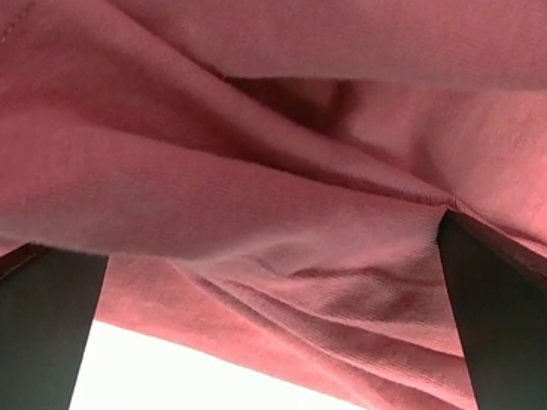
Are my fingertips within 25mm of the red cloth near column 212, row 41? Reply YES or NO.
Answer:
NO.
